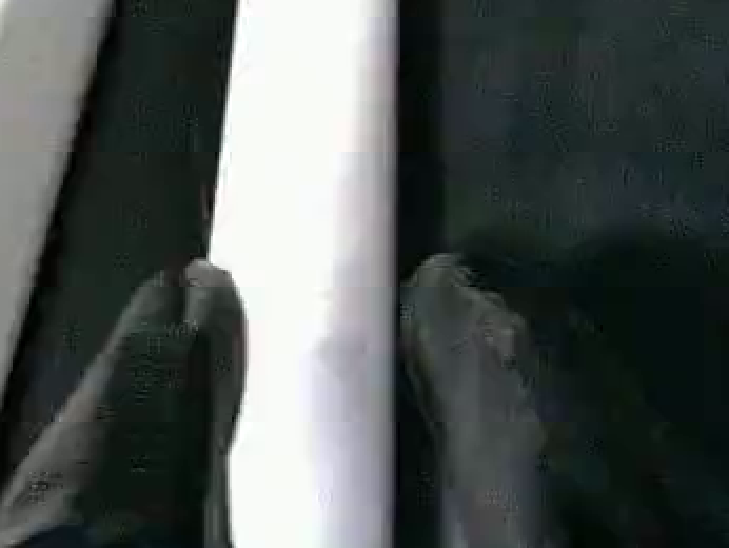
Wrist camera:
Please verify whether the lens is less than 4 cm from the surface at 142,517. Answer yes or no.
No

Distance of the surface at 519,232 relative to the surface at 142,517? Round it. Reply in plain English.
I get 8 cm.

please estimate depth for the surface at 635,464
Round it. Reply in plain English.
It's 8 cm away.

Checking: how far is the surface at 74,523 from my camera right now? Round it. Reply in plain English.
It's 7 cm away.

Range to the surface at 519,232? Round it. Reply in plain English.
Somewhere near 14 cm.

Which is the more distant of the surface at 135,452 and the surface at 631,232? Reply in plain English.
That's the surface at 631,232.

What's the as-the-crow-flies distance from the surface at 631,232 to the surface at 74,523? Round it. Reply in plain English.
9 cm or so.

How far away does the surface at 567,414 sit from the point where this was shot? Round it. Reply in plain English.
It's 8 cm away.

